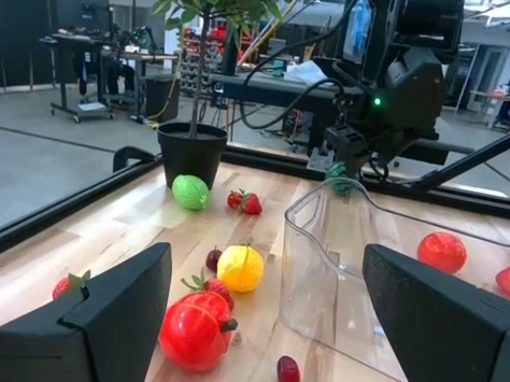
Which one is closer up, the yellow fruit or the tomato near (x=195, y=335)?
tomato
For a 8 cm opening, is the yellow fruit narrow enough?
Yes
